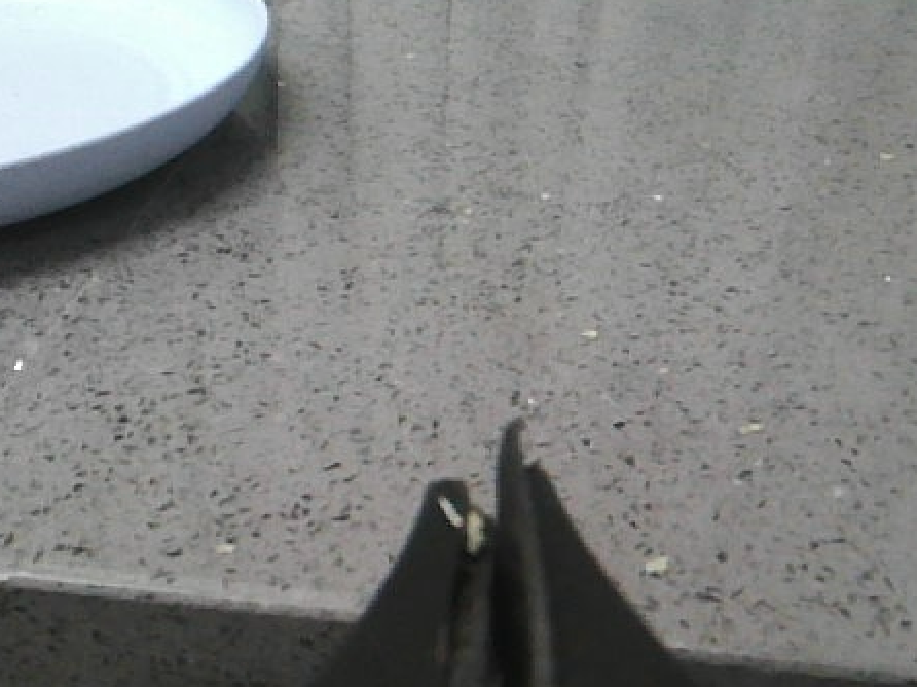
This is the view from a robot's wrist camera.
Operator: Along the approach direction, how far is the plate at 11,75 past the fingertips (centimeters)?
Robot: 26.7 cm.
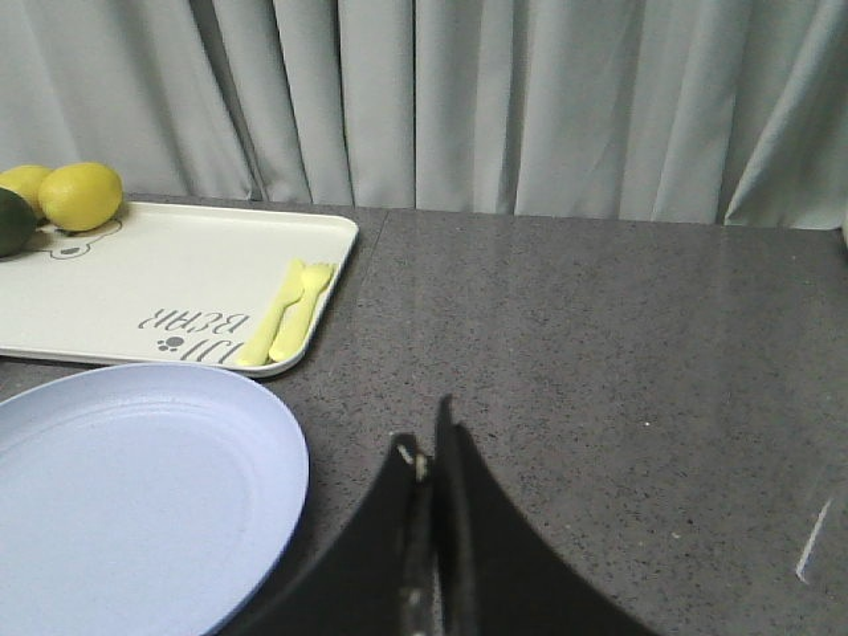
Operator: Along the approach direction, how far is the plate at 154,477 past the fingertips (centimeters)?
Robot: 23.7 cm.
